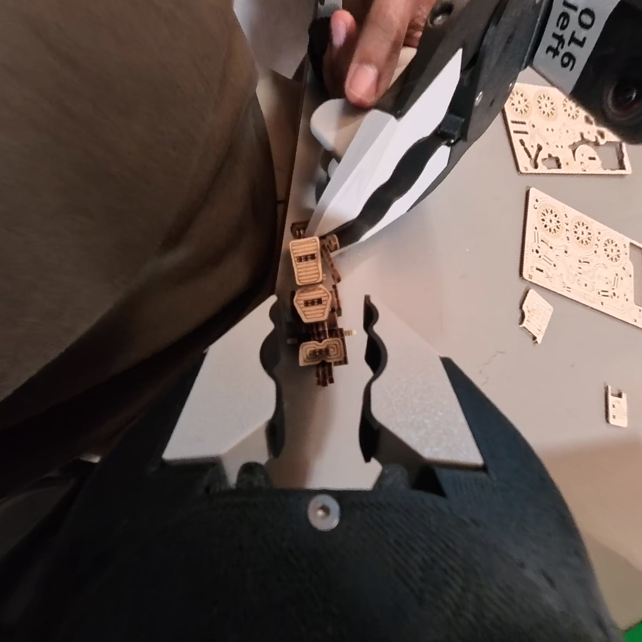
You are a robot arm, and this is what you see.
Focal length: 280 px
sensor-to-model at (318, 312) distance:
5.4 in
sensor-to-grey table at (460, 276) distance:
8.5 in
sensor-to-point (101, 247) distance:
3.2 in
sensor-to-point (540, 152) distance:
10.2 in
